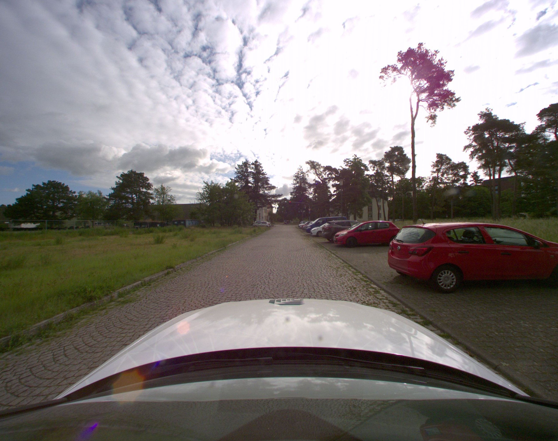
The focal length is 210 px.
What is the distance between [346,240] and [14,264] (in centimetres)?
1386

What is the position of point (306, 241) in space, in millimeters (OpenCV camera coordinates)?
(2163, 1586, 16349)

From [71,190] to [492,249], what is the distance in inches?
4265

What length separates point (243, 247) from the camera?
1302 cm

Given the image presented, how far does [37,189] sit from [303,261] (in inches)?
4034

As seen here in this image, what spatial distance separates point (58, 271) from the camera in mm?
6977

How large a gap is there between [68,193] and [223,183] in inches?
2760

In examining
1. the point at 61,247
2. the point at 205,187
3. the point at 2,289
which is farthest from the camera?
the point at 205,187

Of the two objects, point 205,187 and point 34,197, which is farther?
point 34,197

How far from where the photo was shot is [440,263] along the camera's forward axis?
4521 mm

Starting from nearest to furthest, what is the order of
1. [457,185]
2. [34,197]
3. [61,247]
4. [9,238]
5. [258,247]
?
[258,247] < [61,247] < [9,238] < [457,185] < [34,197]

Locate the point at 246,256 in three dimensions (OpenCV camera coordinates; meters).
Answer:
(-1.48, 1.59, 9.62)

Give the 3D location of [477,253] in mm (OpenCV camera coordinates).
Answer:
(4262, 694, 4448)

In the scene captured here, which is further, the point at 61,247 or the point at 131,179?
the point at 131,179

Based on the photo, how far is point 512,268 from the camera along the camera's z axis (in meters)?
4.42

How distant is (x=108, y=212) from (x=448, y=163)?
354 feet

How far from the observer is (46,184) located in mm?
72276

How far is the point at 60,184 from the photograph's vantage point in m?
74.5

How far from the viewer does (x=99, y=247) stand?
14534mm

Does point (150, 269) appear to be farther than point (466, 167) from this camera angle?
No

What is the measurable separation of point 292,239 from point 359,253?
28.0ft

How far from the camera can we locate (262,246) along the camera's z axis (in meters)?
12.9

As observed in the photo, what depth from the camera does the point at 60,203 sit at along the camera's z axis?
76056 millimetres
